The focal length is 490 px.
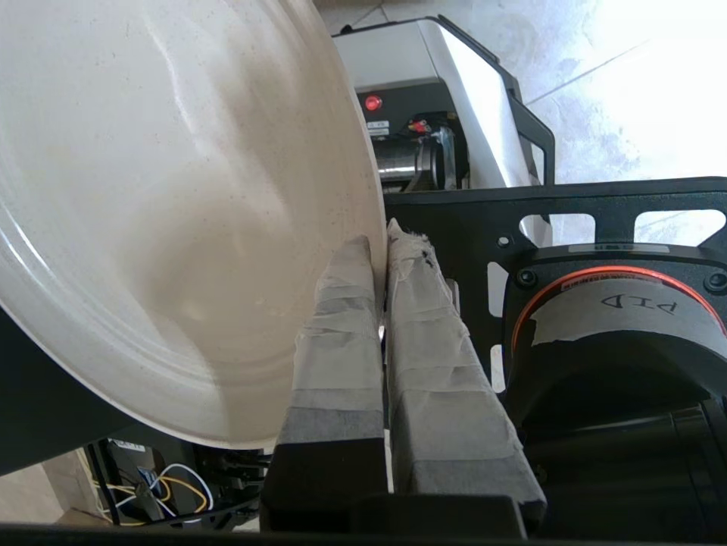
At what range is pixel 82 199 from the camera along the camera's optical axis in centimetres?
18.3

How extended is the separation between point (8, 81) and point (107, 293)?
8.3 centimetres

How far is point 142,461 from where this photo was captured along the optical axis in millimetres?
411

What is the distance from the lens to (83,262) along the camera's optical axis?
0.190 m

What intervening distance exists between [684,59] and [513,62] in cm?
28.7

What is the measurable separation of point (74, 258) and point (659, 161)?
1.039 m

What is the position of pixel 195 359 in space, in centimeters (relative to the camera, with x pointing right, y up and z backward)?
(-6.8, -3.4, -19.3)

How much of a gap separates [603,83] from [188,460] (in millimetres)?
952

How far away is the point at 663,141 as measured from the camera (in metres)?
0.935

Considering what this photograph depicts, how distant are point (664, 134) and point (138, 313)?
40.17 inches

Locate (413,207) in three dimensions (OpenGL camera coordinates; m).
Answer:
(0.027, 0.036, -0.274)

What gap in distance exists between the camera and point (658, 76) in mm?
900

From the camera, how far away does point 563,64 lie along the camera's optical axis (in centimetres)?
94.8

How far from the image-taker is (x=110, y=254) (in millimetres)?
190

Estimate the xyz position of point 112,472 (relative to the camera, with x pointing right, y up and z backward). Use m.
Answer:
(-0.229, -0.181, -0.430)

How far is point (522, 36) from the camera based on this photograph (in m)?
0.954

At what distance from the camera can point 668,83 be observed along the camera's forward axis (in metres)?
0.899

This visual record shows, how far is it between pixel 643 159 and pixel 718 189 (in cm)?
84.9
